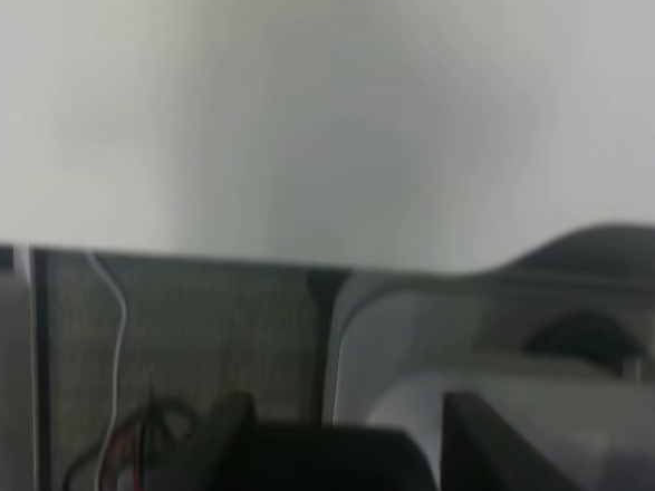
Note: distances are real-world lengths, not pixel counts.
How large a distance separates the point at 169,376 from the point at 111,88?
881 mm

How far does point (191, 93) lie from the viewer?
0.805 feet

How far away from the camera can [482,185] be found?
25.4 cm

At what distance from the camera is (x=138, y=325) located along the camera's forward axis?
1.039 metres

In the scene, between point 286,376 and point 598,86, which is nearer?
point 598,86

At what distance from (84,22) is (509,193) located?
165 millimetres

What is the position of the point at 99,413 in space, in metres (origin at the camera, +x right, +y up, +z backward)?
(-0.360, -0.265, -1.086)

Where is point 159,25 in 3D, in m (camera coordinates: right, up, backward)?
(-0.059, 0.077, -0.238)

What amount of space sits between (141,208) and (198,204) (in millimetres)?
22

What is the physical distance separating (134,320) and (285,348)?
232mm

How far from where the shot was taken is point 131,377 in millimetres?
1068

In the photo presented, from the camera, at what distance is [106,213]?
260 millimetres

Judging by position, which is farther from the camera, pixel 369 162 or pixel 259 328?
pixel 259 328

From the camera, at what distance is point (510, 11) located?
0.235 metres

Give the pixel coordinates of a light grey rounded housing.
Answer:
(532, 350)

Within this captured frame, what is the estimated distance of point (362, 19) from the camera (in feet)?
0.774

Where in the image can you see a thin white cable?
(119,338)

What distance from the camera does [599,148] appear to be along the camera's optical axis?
0.817ft
